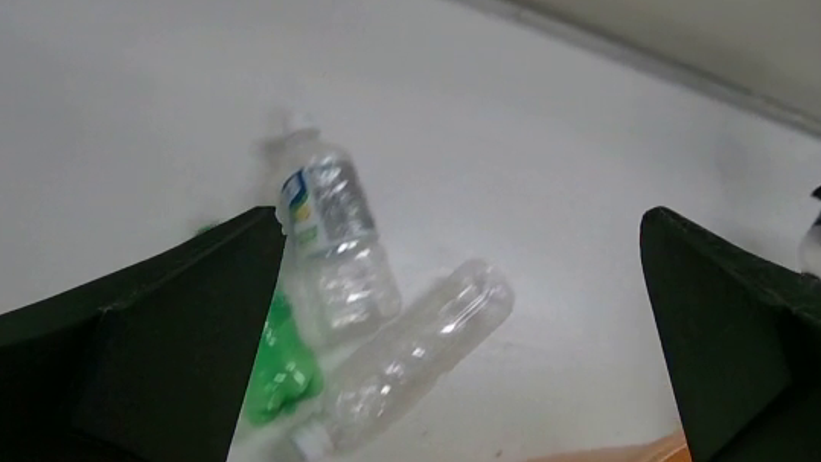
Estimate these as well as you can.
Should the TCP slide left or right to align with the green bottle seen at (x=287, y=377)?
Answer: The answer is left.
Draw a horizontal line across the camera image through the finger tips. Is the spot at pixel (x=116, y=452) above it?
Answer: No.
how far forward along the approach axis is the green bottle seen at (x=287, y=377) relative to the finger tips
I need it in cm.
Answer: 6.5 cm.
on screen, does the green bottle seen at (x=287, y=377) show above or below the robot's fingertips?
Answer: In the frame, the green bottle seen at (x=287, y=377) is below the robot's fingertips.
